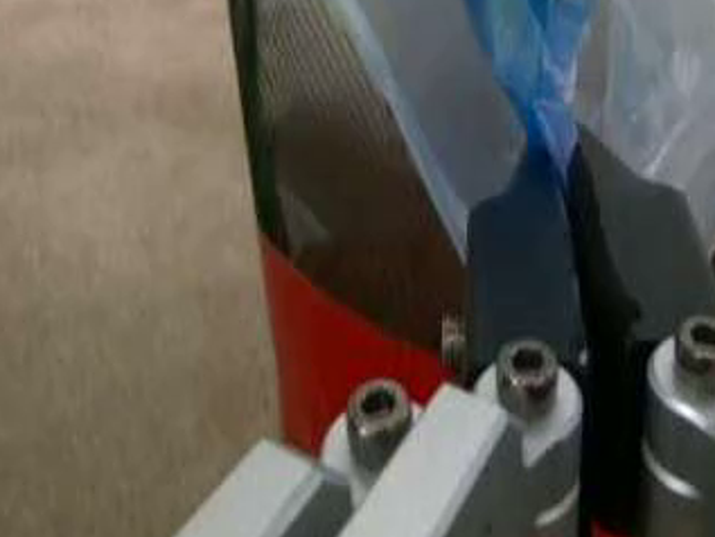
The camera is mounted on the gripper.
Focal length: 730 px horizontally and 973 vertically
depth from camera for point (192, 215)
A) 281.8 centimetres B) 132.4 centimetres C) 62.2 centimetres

C) 62.2 centimetres

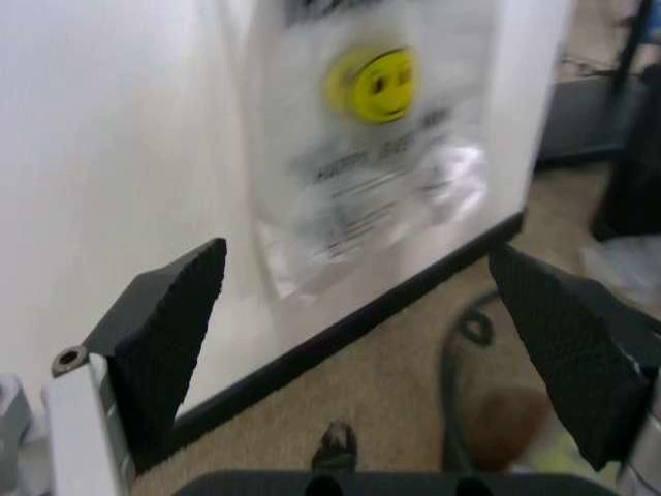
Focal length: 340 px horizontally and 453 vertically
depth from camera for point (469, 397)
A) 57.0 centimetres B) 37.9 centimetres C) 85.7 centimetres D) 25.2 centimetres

A) 57.0 centimetres

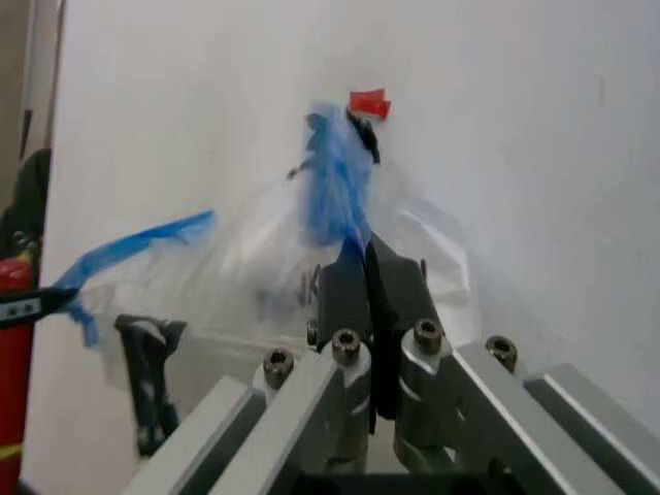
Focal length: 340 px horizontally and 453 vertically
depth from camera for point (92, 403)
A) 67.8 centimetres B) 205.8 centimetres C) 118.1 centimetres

A) 67.8 centimetres

